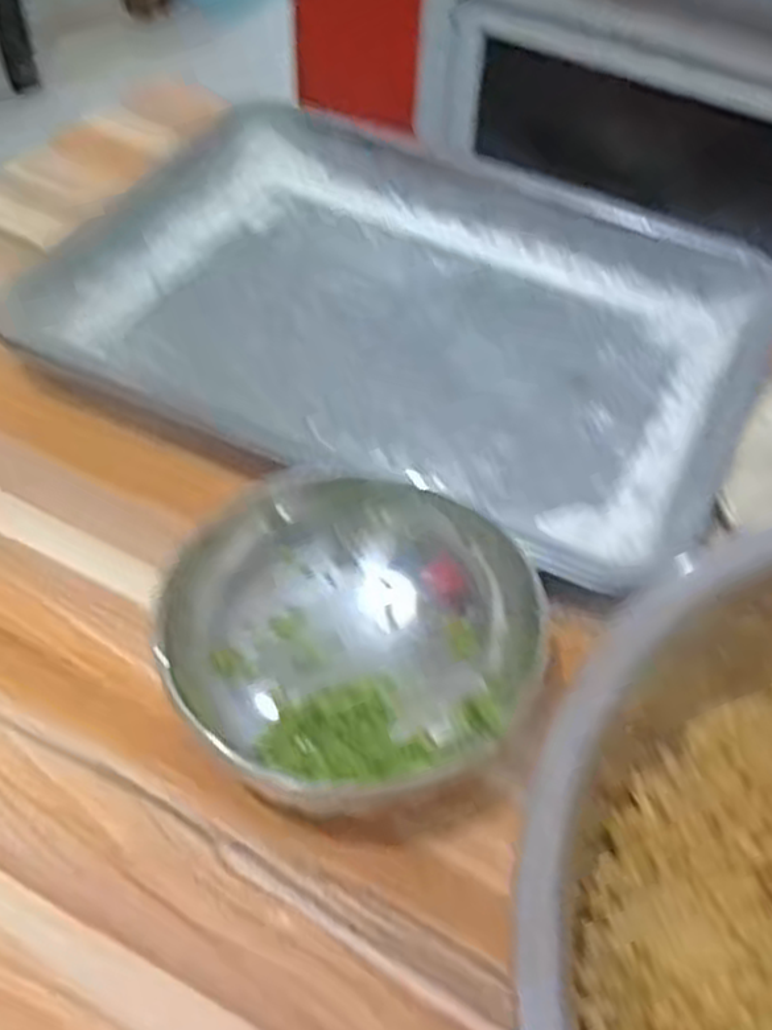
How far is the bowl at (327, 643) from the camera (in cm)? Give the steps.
Edges: (152, 641), (547, 641)
True size: about 16.5 cm
Apparent size = 547 - 152 = 395 px
Focal length: about 1030 px
Depth = focal length * true size / apparent size = 1030 * 16.5 / 395 = 43.0 cm
